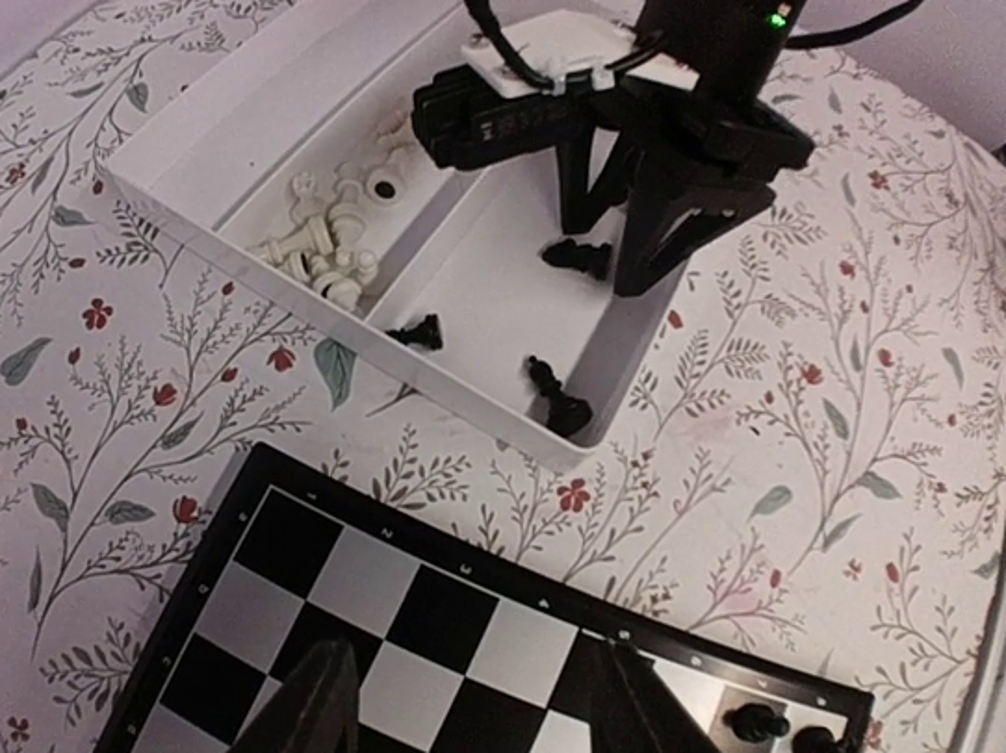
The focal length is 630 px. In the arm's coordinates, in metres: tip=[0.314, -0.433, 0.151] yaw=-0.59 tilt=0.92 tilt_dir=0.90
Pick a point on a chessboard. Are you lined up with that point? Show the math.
Chessboard: at (470, 644)
Spot straight below the gripper: (439, 656)
Error right in the image ≈ 0.010 m
Error up in the image ≈ 0.004 m
Image right, in the arm's axes = (cos(yaw), sin(yaw)) = (cos(-0.59), sin(-0.59)) = (0.831, -0.556)
Image up, in the arm's axes = (-sin(yaw), cos(yaw)) = (0.556, 0.831)
Move = error right * image right + error up * image up = 0.010 * (0.831, -0.556) + 0.004 * (0.556, 0.831) = (0.011, -0.002) m
New position = tip + move = (0.314, -0.433) + (0.011, -0.002) = (0.325, -0.435) m
Length of the move = sqrt(0.011^2 + (-0.002)^2) = 0.011 m
Lined up (within 0.02 m)? 0.011 < 0.02, so yes
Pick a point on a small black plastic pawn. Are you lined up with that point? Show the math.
Small black plastic pawn: at (570, 414)
Spot straight below the gripper: (439, 656)
Error right in the image ≈ 0.052 m
Error up in the image ≈ 0.095 m
Image right, in the arm's axes = (cos(yaw), sin(yaw)) = (cos(-0.59), sin(-0.59)) = (0.831, -0.556)
Image up, in the arm's axes = (-sin(yaw), cos(yaw)) = (0.556, 0.831)
Move = error right * image right + error up * image up = 0.052 * (0.831, -0.556) + 0.095 * (0.556, 0.831) = (0.096, 0.050) m
New position = tip + move = (0.314, -0.433) + (0.096, 0.050) = (0.410, -0.383) m
Length of the move = sqrt(0.096^2 + 0.050^2) = 0.108 m
Lined up (within 0.02 m)? 0.108 >= 0.02, so no
